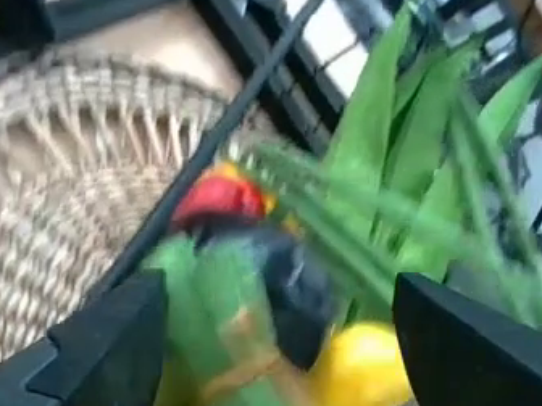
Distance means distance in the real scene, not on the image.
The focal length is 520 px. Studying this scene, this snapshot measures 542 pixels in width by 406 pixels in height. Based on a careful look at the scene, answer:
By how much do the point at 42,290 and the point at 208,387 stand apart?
127 millimetres

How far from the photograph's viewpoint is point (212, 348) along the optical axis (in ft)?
0.390

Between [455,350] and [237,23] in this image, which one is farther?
[237,23]

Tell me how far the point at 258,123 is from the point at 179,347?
9.53 inches

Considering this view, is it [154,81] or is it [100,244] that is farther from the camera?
[154,81]

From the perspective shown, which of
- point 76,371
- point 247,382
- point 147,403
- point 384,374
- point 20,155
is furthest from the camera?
point 20,155

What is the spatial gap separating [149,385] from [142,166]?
0.197 meters

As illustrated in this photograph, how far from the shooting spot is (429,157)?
11.30 inches

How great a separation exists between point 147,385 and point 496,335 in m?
0.056

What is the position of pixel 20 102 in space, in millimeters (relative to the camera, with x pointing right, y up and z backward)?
(-113, 45, -228)

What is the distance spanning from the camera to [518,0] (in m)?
1.127

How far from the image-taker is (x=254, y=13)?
359 millimetres

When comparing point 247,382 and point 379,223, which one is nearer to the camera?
point 247,382

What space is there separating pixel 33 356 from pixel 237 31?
0.310 m

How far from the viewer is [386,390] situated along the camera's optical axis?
0.160 m

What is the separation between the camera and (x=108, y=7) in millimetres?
285

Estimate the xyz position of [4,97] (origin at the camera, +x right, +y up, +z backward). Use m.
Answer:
(-0.117, 0.046, -0.222)

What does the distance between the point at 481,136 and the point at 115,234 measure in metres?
0.201

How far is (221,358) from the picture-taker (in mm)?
118

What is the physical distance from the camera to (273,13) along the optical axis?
369 mm

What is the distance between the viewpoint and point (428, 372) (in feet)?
0.302

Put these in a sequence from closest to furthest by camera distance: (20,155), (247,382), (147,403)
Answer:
1. (147,403)
2. (247,382)
3. (20,155)

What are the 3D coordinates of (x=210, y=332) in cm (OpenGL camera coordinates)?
(-1.4, -3.0, -12.0)
